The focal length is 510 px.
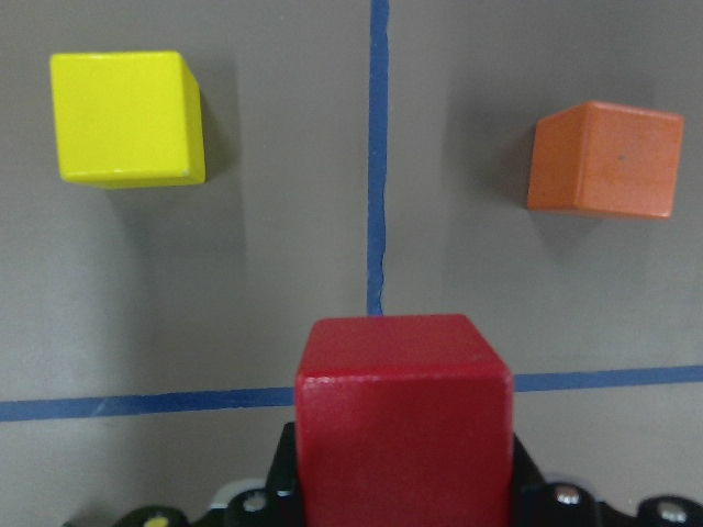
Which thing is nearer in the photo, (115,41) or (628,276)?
(115,41)

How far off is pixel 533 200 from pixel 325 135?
115 mm

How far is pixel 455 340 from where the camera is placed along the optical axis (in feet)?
0.442

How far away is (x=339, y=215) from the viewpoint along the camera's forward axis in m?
0.263

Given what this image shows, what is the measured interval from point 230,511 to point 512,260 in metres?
0.213

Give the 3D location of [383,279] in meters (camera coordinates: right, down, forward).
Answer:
(0.016, 0.007, 0.269)

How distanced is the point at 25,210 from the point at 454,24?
0.232m

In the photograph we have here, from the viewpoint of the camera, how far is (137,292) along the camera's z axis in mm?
252

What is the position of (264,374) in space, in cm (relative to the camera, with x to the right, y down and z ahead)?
(-4.7, 5.7, 26.4)

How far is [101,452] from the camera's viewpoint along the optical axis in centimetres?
25.5

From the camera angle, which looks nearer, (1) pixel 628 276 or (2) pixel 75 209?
(2) pixel 75 209

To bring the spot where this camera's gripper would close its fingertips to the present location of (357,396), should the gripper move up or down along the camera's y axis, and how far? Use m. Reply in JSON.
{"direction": "up", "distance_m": 0.028}

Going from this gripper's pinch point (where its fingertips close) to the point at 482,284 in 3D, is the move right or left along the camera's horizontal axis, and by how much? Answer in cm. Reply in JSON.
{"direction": "right", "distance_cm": 5.7}

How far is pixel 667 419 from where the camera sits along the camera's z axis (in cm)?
30.0

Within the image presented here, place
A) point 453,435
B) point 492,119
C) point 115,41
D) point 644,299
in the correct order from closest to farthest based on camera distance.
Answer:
point 453,435 → point 115,41 → point 492,119 → point 644,299

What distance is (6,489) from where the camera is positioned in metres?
0.250

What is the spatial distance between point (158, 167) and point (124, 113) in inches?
0.95

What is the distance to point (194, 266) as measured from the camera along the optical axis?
0.255 m

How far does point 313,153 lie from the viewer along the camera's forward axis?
259 millimetres

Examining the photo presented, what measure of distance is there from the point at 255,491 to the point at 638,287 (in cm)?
25.9

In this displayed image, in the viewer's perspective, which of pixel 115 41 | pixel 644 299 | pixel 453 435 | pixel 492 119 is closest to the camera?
pixel 453 435

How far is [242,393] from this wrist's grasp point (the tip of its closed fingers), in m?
0.125

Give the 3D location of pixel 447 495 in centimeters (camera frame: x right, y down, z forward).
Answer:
(2.1, 5.1, 11.4)

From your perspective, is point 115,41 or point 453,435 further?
point 115,41

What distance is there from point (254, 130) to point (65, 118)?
0.278 ft

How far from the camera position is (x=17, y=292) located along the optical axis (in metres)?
0.244

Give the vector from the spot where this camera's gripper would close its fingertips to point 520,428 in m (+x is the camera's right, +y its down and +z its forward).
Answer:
(0.081, 0.035, 0.127)
